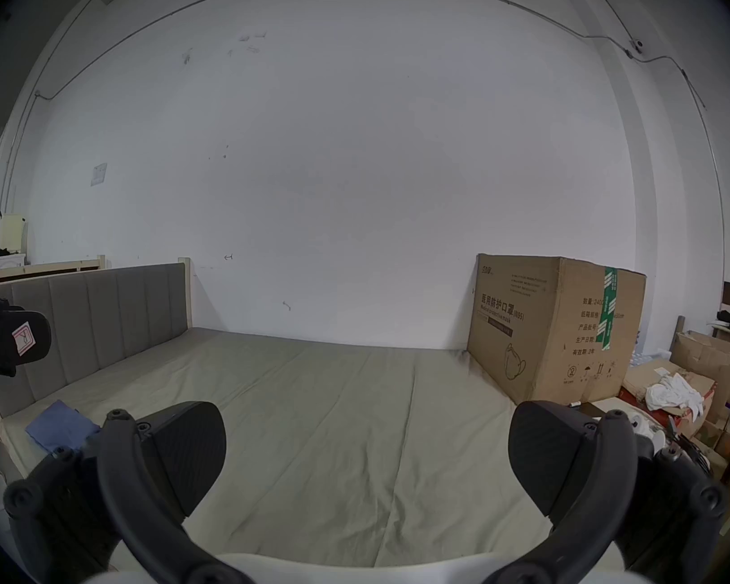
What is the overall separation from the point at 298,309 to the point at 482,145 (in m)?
1.271

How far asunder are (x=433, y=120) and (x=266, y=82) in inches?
37.76

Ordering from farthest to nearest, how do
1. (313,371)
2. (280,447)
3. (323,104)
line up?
(323,104), (313,371), (280,447)

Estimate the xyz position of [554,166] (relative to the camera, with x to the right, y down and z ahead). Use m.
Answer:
(1.104, -0.720, 1.092)

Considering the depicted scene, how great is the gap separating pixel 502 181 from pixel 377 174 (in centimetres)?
65.6

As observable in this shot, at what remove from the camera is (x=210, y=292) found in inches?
47.79

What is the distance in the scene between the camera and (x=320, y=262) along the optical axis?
119.2 centimetres

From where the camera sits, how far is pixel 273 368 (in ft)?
2.894

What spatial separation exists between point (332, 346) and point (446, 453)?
769mm

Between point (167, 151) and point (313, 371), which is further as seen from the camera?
point (167, 151)

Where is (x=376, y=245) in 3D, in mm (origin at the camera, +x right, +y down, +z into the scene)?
(56, -219, 1180)

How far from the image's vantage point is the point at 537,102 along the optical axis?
1.028m

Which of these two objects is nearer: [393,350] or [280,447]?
[280,447]

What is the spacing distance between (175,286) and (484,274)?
1.523 metres

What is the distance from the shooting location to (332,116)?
108.3 centimetres

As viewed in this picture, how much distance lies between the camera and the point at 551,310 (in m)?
0.615

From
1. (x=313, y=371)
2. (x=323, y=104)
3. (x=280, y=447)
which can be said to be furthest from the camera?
(x=323, y=104)

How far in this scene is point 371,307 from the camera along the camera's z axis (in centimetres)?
122.1

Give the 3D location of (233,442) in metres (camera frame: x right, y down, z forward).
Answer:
(-0.302, 0.348, 0.472)

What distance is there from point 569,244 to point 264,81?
78.62 inches

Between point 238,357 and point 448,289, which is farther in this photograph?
point 448,289

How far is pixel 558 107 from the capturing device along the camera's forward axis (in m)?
1.023

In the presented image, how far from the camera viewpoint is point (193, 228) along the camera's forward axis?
3.821 ft
